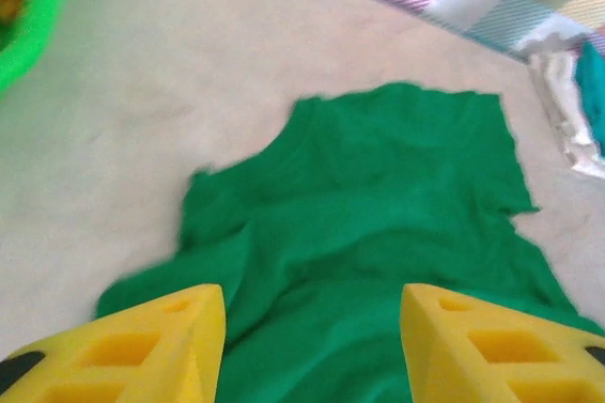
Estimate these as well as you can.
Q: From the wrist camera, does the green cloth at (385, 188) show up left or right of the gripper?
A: Going by the photo, right.
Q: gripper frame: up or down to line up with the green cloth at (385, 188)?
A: For pointing at the green cloth at (385, 188), the required vertical shift in the gripper's frame is down.
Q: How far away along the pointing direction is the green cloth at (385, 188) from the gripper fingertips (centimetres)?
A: I'd say 28.2 centimetres.
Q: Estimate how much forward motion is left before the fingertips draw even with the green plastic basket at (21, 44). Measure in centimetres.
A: The green plastic basket at (21, 44) is 15.4 centimetres ahead.
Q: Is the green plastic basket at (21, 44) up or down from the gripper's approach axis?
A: In the gripper's frame, the vertical direction toward the green plastic basket at (21, 44) is up.
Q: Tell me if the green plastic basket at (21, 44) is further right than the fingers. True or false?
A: False.
